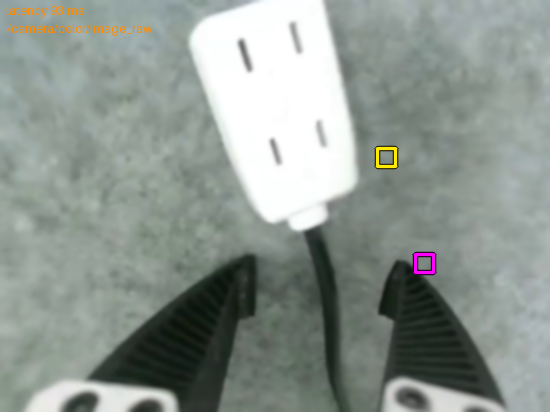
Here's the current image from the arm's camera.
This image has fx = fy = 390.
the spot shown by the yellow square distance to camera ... 115 mm.
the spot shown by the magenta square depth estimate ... 129 mm.
